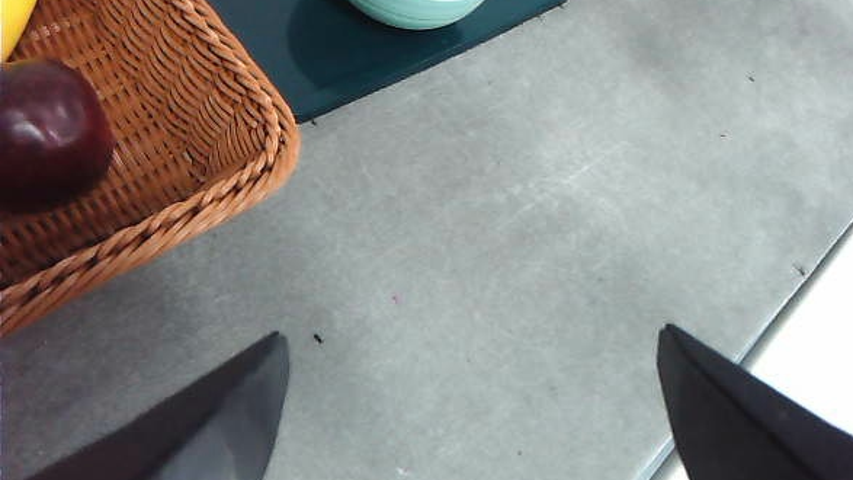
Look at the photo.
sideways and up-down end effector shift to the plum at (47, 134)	left: 6 inches and up: 0 inches
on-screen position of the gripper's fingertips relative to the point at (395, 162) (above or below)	below
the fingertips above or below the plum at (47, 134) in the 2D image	below
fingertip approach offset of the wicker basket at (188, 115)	8 inches
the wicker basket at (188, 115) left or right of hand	left
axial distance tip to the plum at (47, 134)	5 inches
